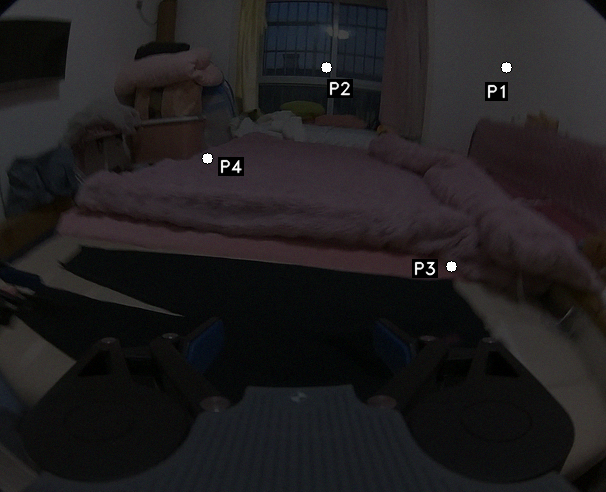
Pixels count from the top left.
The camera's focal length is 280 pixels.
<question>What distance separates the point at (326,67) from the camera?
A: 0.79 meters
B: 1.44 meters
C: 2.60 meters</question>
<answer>C</answer>
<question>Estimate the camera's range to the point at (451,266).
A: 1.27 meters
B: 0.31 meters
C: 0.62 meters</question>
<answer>C</answer>
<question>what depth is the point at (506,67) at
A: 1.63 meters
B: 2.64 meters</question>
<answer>A</answer>
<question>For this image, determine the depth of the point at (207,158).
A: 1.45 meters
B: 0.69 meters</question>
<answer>A</answer>
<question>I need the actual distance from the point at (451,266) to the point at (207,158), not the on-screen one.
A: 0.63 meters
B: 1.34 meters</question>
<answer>B</answer>
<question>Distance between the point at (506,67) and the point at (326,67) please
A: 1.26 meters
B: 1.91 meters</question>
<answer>B</answer>
